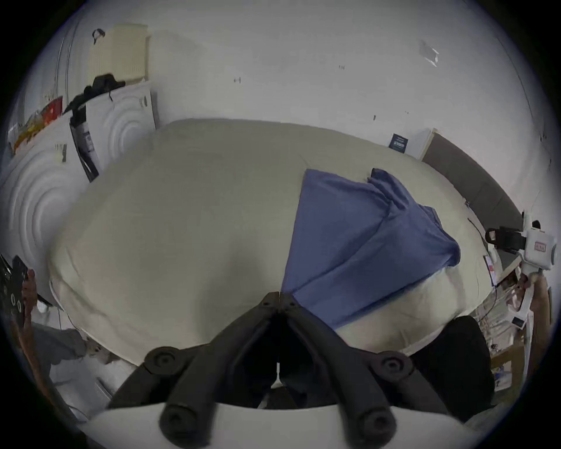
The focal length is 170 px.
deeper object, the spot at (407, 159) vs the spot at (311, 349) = spot at (407, 159)
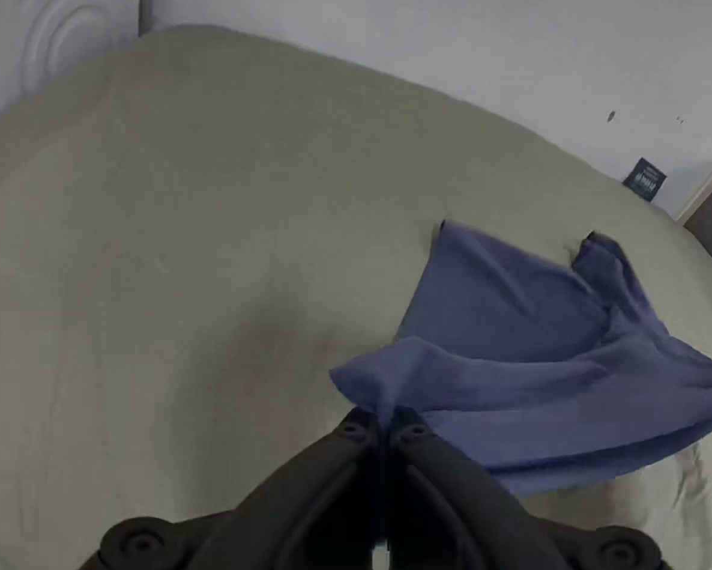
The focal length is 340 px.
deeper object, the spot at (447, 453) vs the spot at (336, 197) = spot at (336, 197)
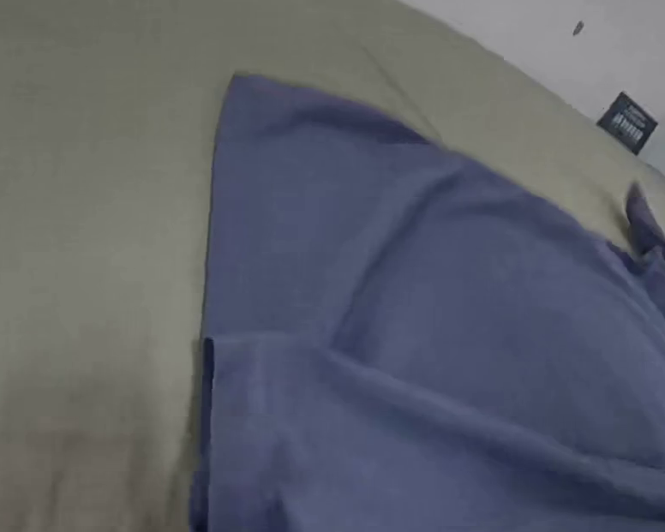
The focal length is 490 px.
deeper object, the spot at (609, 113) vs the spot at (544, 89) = spot at (609, 113)
